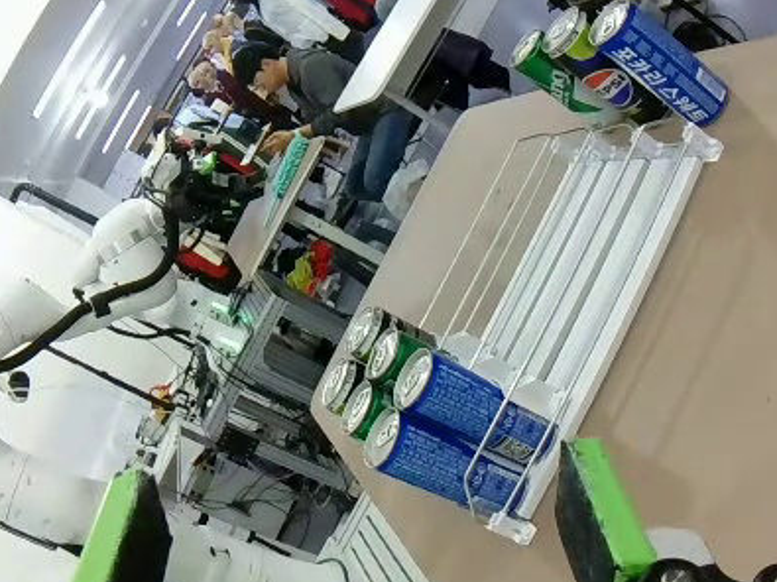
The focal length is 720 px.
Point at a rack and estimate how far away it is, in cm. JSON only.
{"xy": [583, 205], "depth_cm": 72.1}
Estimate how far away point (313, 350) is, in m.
3.07
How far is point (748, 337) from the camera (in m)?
0.45
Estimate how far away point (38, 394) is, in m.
2.95
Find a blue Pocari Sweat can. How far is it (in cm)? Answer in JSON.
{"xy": [404, 451], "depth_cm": 53.4}
